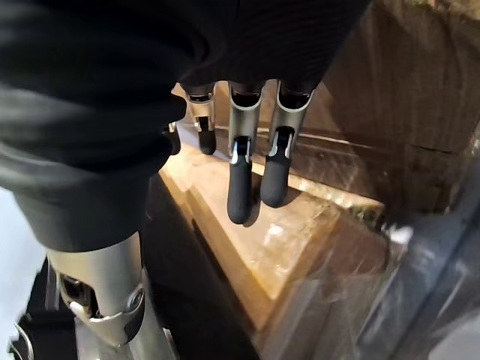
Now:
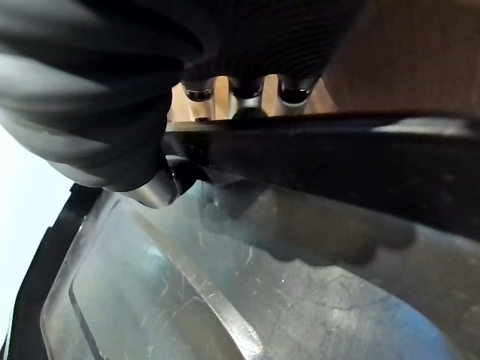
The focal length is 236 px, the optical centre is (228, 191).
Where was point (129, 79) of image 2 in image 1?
on the gripper
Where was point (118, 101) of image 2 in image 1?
on the gripper
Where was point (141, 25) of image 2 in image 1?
on the gripper
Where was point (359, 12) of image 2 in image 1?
on the gripper
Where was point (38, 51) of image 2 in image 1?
on the gripper
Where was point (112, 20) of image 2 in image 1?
on the gripper
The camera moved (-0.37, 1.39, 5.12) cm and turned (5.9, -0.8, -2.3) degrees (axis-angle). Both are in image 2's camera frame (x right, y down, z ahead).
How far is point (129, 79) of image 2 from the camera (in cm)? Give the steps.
Match in image 1: it moves with the camera, so can't triangulate
Depth by eye ≈ 5.7 cm
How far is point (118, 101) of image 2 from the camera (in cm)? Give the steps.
Match in image 1: it moves with the camera, so can't triangulate
Depth by eye ≈ 5.9 cm
